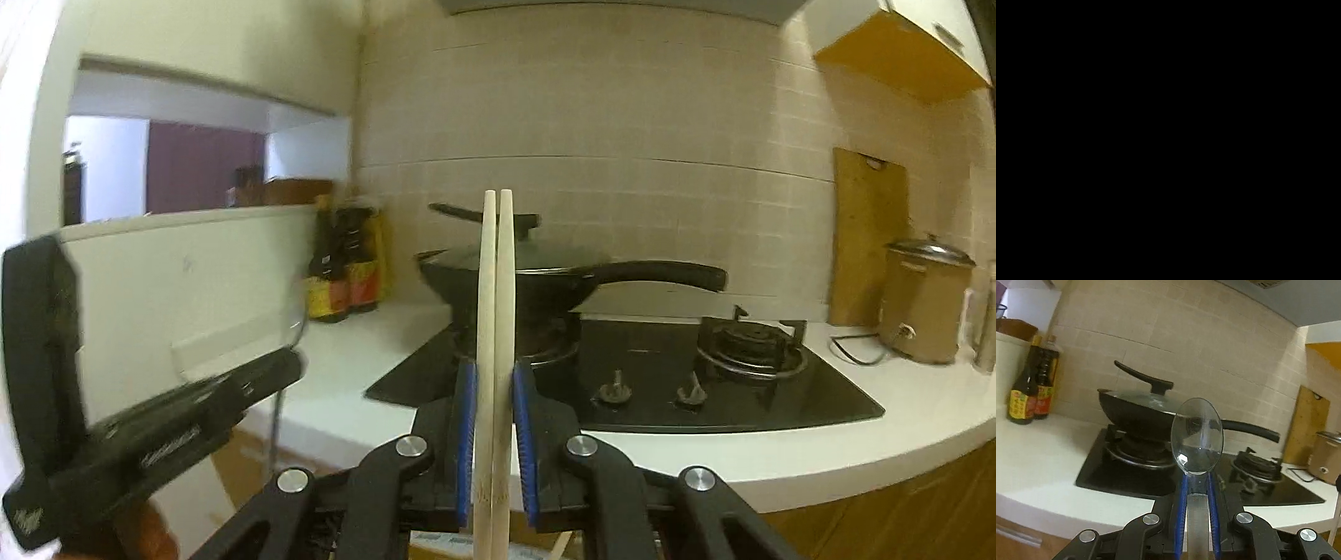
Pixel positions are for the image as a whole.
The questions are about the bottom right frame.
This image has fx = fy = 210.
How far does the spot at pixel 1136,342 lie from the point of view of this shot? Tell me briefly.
Its depth is about 79.7 cm.

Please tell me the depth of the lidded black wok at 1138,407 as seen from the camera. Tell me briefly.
I'd estimate 44.1 cm.

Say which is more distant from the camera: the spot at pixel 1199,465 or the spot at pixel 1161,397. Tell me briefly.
That's the spot at pixel 1161,397.

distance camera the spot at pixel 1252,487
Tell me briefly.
It's about 48.7 cm away.

